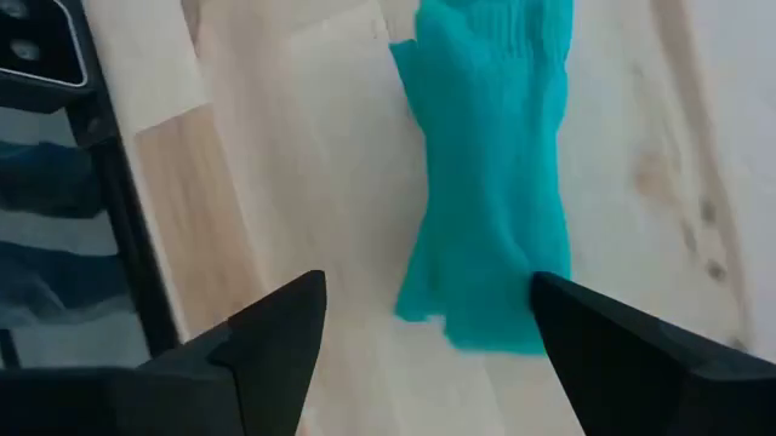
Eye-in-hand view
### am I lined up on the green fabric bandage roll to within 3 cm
No

